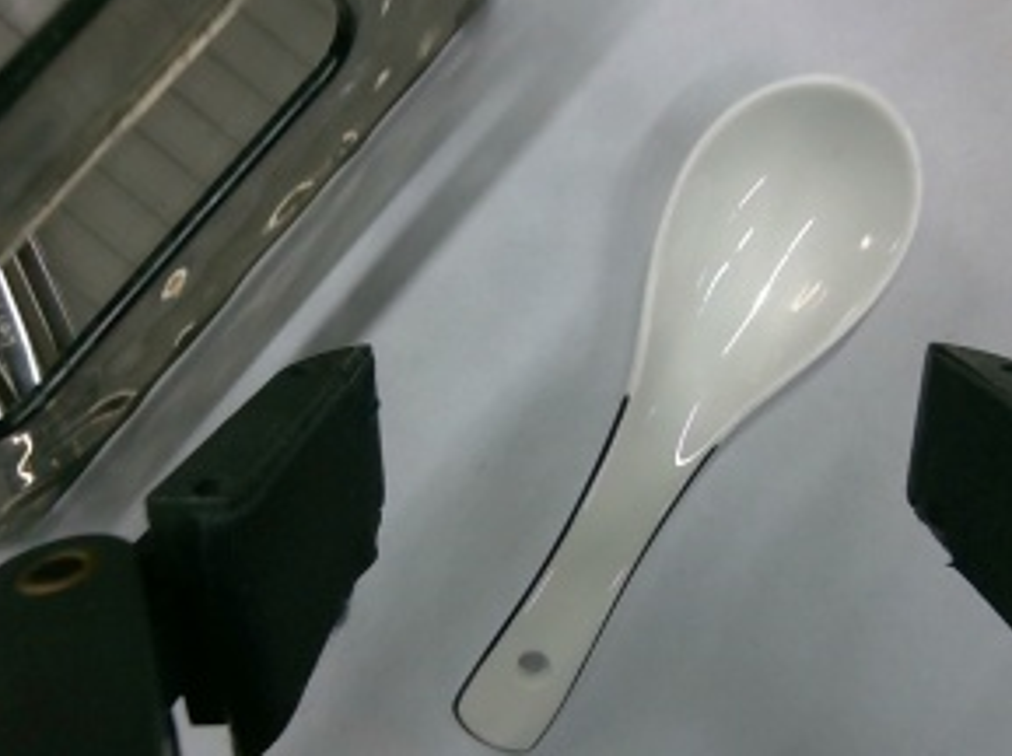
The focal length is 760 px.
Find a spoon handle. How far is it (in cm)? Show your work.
Location: (523, 677)
Endpoints: (545, 565), (612, 604)
Span in pixels = sqrt((612 - 545)^2 + (604 - 565)^2) = 78 px
Physical span ≈ 1.5 cm
Depth = focal length * physical span / span in pixels = 760 * 1.5 / 78 = 14.6 cm
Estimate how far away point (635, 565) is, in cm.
14.4
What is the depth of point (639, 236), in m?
0.149
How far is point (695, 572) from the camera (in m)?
0.144
